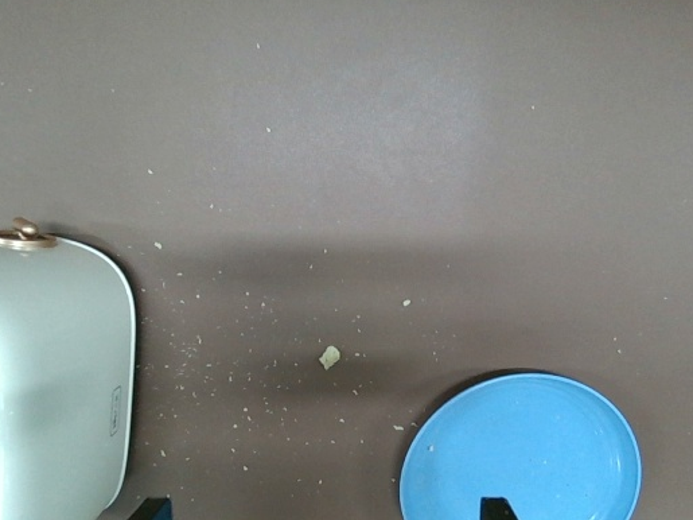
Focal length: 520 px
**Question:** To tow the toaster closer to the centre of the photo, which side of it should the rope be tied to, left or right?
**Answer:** Right

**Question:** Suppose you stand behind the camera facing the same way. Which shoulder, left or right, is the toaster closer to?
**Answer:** Left

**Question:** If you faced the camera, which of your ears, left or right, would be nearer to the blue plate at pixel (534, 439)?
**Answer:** Left

